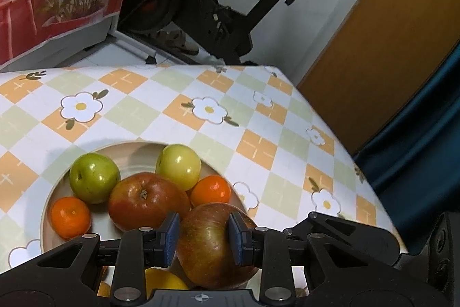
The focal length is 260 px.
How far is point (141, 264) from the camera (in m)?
0.078
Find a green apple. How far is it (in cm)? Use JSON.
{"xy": [94, 174], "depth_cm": 20.0}
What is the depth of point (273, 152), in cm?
36.0
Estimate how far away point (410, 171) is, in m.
0.545
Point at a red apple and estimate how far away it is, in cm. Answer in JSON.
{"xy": [142, 199], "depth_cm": 18.8}
